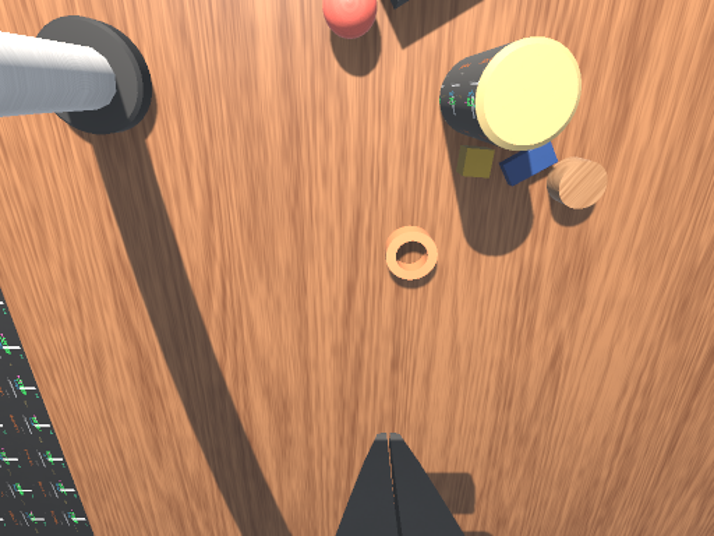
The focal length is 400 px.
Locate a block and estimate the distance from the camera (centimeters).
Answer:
(527, 164), 37.2 centimeters

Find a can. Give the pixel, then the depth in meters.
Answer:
(513,94), 0.248 meters

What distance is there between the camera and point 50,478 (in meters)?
1.424

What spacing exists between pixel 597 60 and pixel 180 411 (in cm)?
57.7

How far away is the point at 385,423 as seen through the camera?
0.511 m

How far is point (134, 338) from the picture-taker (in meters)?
0.457

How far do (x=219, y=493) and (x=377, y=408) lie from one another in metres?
0.261

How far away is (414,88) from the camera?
1.175 ft

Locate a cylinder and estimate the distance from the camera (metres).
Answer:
(576, 182), 0.367 metres

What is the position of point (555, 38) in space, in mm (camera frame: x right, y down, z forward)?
(170, -196, 344)

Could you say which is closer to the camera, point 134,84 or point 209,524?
point 134,84

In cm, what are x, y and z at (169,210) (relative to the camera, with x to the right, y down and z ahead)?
(-18.6, -5.7, 39.9)

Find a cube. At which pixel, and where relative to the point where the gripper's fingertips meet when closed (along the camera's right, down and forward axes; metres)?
(474, 161), offset (0.095, -0.150, 0.231)

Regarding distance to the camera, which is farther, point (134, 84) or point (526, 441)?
point (526, 441)

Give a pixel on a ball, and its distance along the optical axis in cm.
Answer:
(349, 17), 30.1 cm

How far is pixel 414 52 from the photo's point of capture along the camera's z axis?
1.138 ft

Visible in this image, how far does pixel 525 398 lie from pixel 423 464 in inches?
6.37

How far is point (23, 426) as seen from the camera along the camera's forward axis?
4.363 feet

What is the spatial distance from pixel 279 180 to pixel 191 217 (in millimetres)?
97

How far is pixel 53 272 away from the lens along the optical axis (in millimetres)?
424

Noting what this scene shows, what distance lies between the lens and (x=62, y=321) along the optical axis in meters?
0.447

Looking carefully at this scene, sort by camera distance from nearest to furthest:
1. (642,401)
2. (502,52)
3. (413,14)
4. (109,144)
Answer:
1. (502,52)
2. (413,14)
3. (109,144)
4. (642,401)
